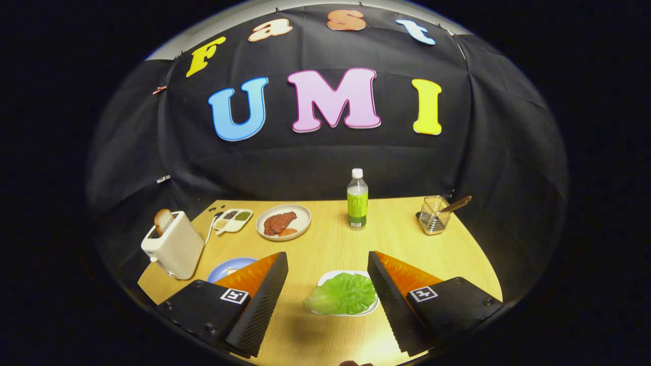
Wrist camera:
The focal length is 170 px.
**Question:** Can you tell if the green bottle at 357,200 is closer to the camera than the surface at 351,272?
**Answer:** No.

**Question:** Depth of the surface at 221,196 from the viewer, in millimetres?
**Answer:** 815 millimetres.

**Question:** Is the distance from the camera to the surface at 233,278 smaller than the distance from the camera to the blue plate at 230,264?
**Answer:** Yes.

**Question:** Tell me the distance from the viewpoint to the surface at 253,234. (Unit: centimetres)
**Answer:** 51.4 centimetres.

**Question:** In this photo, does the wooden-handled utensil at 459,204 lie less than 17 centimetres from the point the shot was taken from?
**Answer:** No.

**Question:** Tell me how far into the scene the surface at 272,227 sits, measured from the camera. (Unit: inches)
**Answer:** 19.8 inches.

